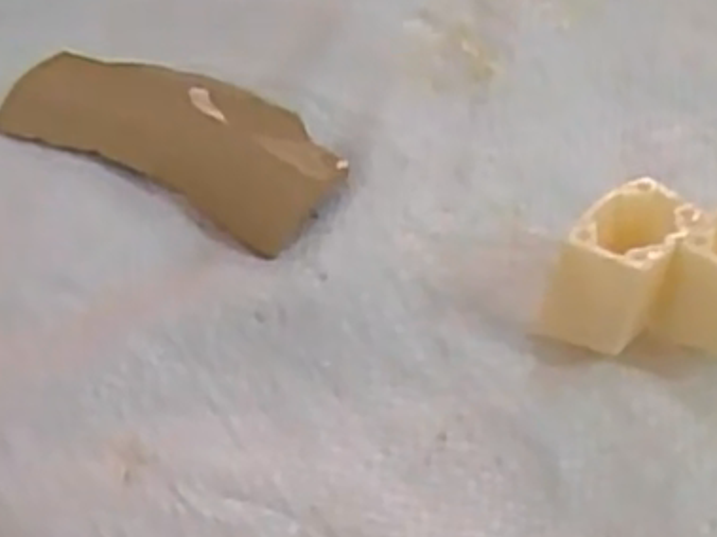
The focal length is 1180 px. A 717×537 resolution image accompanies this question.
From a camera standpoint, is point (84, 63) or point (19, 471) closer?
point (19, 471)

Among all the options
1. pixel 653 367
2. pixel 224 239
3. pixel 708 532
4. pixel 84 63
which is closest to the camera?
pixel 708 532

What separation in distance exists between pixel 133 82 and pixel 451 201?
0.377 ft

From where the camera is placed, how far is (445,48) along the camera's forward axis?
38.6 centimetres

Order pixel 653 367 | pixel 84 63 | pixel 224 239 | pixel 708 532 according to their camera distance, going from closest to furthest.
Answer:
1. pixel 708 532
2. pixel 653 367
3. pixel 224 239
4. pixel 84 63

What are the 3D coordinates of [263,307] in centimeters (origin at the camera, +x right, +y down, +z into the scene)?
(-2.6, 1.0, 32.9)

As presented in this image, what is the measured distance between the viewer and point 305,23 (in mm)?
400

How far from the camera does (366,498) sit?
0.979 ft

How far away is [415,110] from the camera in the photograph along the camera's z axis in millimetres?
371

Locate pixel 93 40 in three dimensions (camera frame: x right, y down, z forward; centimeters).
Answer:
(-8.8, -7.6, 39.6)

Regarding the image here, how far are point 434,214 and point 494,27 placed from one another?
3.36 inches

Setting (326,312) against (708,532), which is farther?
(326,312)

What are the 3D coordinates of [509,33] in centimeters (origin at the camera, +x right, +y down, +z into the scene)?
(5.1, -7.9, 39.0)

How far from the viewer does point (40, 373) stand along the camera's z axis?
0.322 metres

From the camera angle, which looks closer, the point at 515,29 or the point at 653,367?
the point at 653,367

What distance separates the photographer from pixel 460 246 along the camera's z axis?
1.113 ft

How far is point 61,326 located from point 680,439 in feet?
0.555

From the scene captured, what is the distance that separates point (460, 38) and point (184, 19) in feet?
0.311

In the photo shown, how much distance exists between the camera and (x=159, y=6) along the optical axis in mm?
406

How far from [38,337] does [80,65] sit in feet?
0.341

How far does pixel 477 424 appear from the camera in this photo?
0.313 m

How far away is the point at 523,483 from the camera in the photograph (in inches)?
11.89
